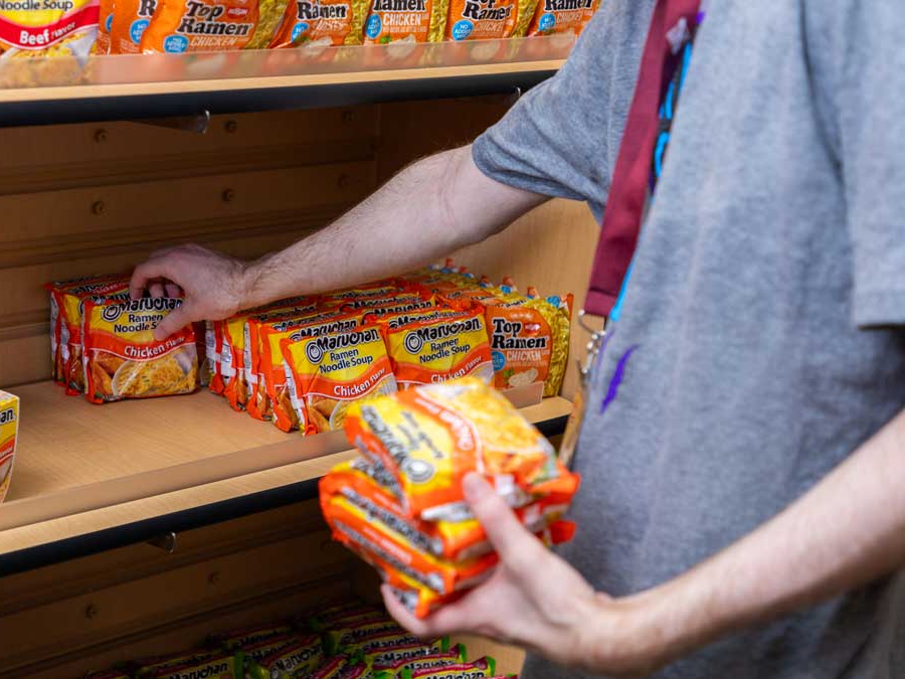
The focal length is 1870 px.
(1) What's the camera-distance offset of the spot at (147,18) beyond the orange noodle package at (451,445)? Use a full sentence.
Solution: The difference in camera distance, the spot at (147,18) minus the orange noodle package at (451,445), is 0.32 m.
(2) i need the depth for the stack of packages in hand at (427,486)
Use a full sentence.
Solution: The stack of packages in hand at (427,486) has a depth from the camera of 1.08 m.
(3) Which is the more faraway one, the spot at (826,320) or the spot at (191,353)? Use a full sentence.
Solution: Of the two, the spot at (826,320) and the spot at (191,353), the farther is the spot at (191,353).
(4) How far back from the lens is the spot at (362,255)? Use a full sentence.
Solution: Measured from the camera, the spot at (362,255) is 1.54 m away.
(5) Estimate how far the stack of packages in hand at (427,486) lies from the orange noodle package at (451,445) in the physical scene. Use a full sentence.
Solution: The stack of packages in hand at (427,486) lies at a distance from the orange noodle package at (451,445) of about 0.03 m.
